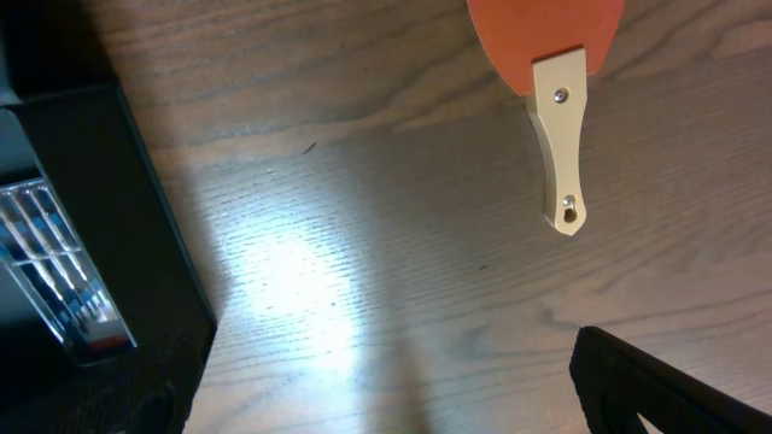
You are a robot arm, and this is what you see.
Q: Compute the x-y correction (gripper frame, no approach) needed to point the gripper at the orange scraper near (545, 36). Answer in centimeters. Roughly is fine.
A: Right 10 cm, up 7 cm.
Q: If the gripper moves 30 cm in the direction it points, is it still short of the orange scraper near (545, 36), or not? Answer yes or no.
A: No.
